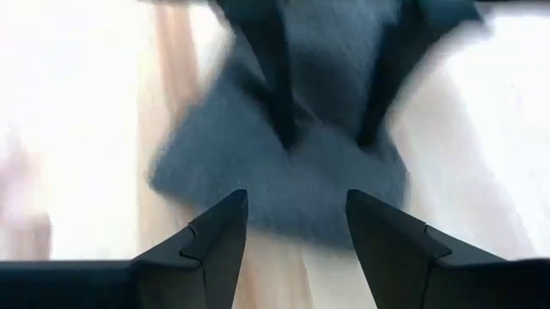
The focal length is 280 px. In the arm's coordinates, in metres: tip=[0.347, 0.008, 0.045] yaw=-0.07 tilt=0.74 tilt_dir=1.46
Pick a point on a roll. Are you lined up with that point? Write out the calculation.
Roll: pixel (284, 172)
Going straight down, the gripper lands at: (291, 222)
Gap right in the picture ~ -0.004 m
Gap up in the picture ~ 0.028 m
Picture right, in the arm's axes = (cos(yaw), sin(yaw)) = (cos(-0.07), sin(-0.07)) = (0.998, -0.070)
Picture up, in the arm's axes = (-sin(yaw), cos(yaw)) = (0.070, 0.998)
Move = gap right * picture right + gap up * picture up = -0.004 * (0.998, -0.070) + 0.028 * (0.070, 0.998) = (-0.002, 0.028) m
Goal = tip + move = (0.347, 0.008) + (-0.002, 0.028) = (0.345, 0.036) m
Length of the move = sqrt((-0.002)**2 + 0.028**2) = 0.028 m
Lined up (within 0.02 m)? 0.028 >= 0.02, so no
